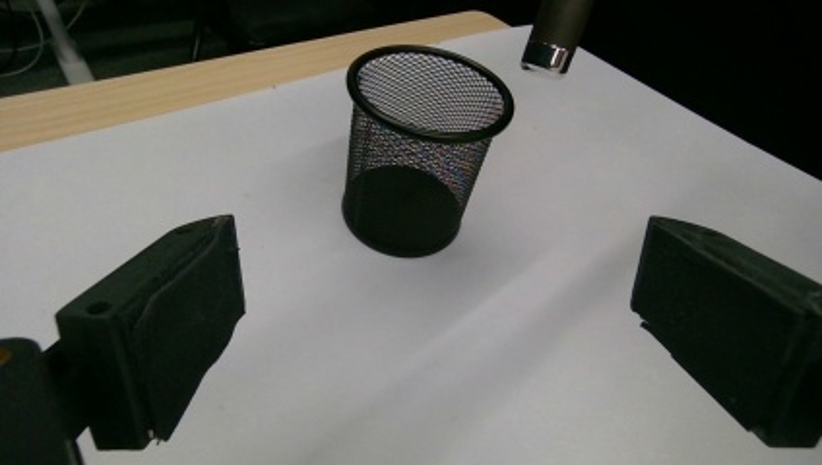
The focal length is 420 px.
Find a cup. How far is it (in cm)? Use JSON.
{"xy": [433, 101], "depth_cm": 27.4}
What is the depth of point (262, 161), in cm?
30.8
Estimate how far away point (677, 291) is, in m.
0.083
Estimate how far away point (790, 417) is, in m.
0.064
